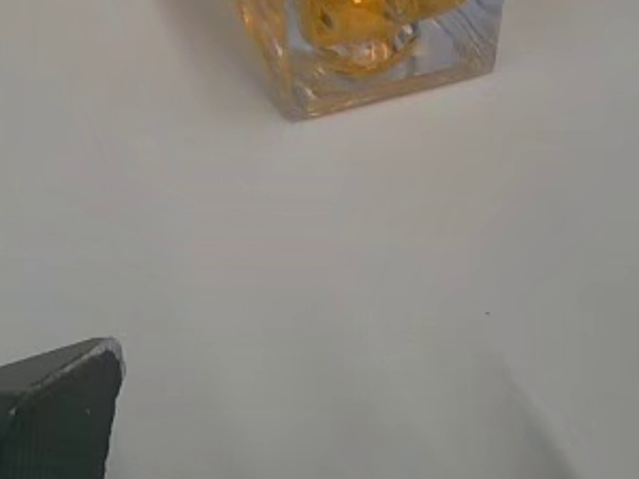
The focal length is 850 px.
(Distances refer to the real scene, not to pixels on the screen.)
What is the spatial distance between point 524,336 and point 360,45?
73mm

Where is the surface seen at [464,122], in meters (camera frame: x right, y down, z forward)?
(0.031, -0.025, 0.183)

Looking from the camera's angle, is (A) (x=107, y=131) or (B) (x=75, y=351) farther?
(A) (x=107, y=131)

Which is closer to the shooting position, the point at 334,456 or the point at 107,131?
the point at 334,456

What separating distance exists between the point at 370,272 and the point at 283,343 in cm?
2.2

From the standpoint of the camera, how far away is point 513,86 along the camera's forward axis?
190 mm

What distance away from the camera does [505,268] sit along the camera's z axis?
155 millimetres

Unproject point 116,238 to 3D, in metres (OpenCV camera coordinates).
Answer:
(-0.039, 0.000, 0.163)

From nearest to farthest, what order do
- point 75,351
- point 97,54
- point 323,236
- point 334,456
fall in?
point 75,351 → point 334,456 → point 323,236 → point 97,54

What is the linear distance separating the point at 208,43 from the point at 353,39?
1.68 inches

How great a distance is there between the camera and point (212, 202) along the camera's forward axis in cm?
16.9

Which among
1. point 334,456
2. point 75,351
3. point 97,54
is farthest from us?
point 97,54

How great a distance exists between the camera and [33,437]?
7.6 cm

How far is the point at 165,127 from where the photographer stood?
185 millimetres

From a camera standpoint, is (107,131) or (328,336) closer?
(328,336)

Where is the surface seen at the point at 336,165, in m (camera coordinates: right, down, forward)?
(0.003, -0.015, 0.175)

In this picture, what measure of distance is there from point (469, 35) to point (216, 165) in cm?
6.3

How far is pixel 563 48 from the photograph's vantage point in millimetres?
199

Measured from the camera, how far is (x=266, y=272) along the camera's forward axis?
0.156 meters

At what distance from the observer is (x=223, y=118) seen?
0.186m

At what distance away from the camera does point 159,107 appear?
189 mm

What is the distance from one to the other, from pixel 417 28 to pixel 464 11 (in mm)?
11
